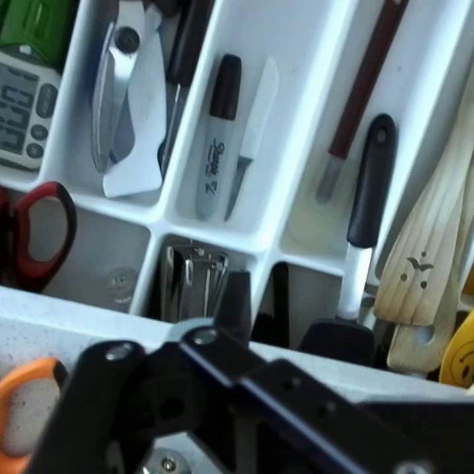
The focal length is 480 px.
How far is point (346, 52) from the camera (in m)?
0.425
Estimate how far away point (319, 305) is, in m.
0.467
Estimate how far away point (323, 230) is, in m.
0.454
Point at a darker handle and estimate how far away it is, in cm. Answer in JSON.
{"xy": [380, 147], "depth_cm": 43.4}
